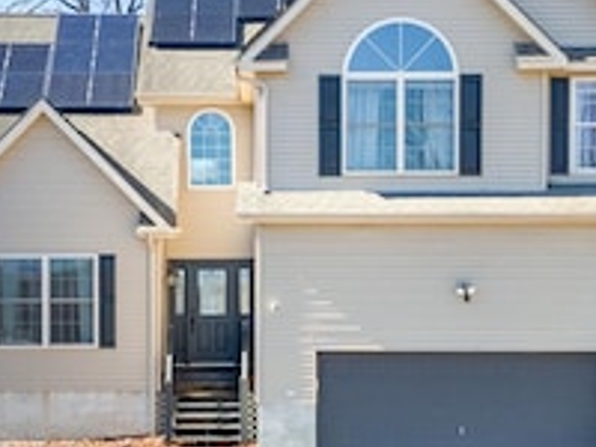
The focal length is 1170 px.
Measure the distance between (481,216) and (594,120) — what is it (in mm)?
2668

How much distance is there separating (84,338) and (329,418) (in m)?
4.90

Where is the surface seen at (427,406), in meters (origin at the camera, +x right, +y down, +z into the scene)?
(1.95, 2.77, 17.55)

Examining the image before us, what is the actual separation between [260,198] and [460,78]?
3547 millimetres

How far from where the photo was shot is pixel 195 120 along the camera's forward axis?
21.5 m

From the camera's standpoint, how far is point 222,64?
72.3ft

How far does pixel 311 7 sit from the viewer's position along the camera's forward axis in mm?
17908

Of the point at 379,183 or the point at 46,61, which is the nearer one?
the point at 379,183

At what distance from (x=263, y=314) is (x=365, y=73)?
157 inches

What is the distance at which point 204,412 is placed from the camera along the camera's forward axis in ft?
65.7

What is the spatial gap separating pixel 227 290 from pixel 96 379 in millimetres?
3018

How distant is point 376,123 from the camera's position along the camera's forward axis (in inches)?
707

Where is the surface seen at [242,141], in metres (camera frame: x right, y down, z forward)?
(-1.02, -1.49, 21.54)

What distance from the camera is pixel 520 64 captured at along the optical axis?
1776cm

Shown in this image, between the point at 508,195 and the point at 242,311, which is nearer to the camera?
the point at 508,195

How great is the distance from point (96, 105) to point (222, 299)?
4465 mm

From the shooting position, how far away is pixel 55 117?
65.7ft

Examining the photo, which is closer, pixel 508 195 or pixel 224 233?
pixel 508 195

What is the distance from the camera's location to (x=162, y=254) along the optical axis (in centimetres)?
2071

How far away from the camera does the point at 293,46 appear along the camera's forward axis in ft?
58.6

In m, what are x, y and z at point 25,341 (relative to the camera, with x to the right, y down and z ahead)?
(-4.70, 2.03, 19.88)
